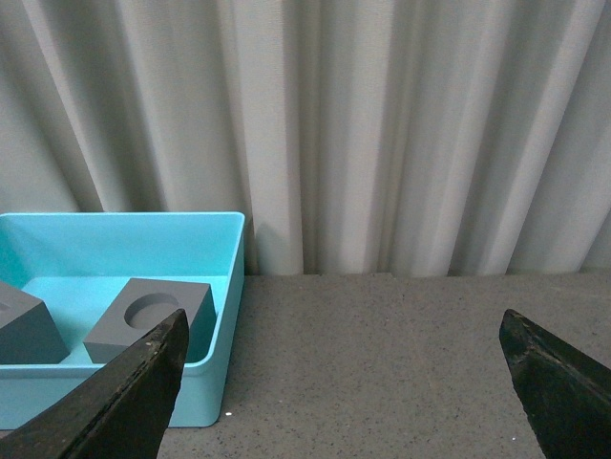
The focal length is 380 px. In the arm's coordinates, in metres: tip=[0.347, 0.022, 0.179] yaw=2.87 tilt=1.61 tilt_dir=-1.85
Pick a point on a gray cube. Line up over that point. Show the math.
Gray cube: pixel (145, 301)
Where the gripper would land: below the image
Error right in the image ≈ -0.178 m
Error up in the image ≈ 0.234 m
Image right, in the arm's axes = (cos(yaw), sin(yaw)) = (cos(2.87), sin(2.87)) = (-0.963, 0.268)
Image up, in the arm's axes = (-sin(yaw), cos(yaw)) = (-0.268, -0.963)
Move = error right × image right + error up × image up = -0.178 × (-0.963, 0.268) + 0.234 × (-0.268, -0.963) = (0.109, -0.273) m
Target = tip + move = (0.347, 0.022) + (0.109, -0.273) = (0.456, -0.251) m
Distance to move = √(0.109² + (-0.273)²) = 0.294 m
Already lined up (within 0.02 m)? 0.294 ≥ 0.02, so no
